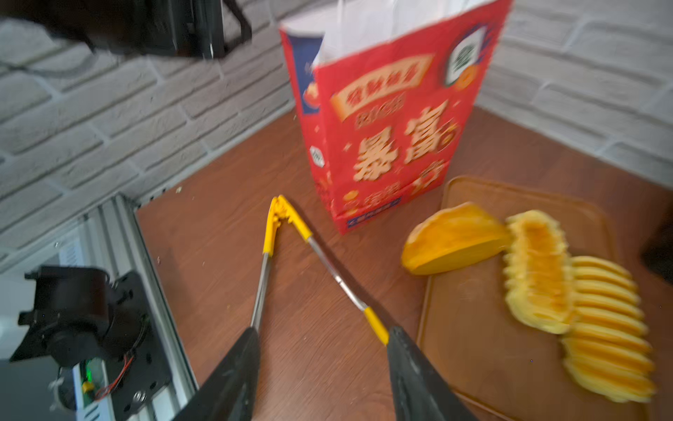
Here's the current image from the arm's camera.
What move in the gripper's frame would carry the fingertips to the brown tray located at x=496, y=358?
Right by 8.2 in, down by 7.7 in, forward by 4.7 in.
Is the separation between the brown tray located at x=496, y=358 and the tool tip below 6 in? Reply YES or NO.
NO.
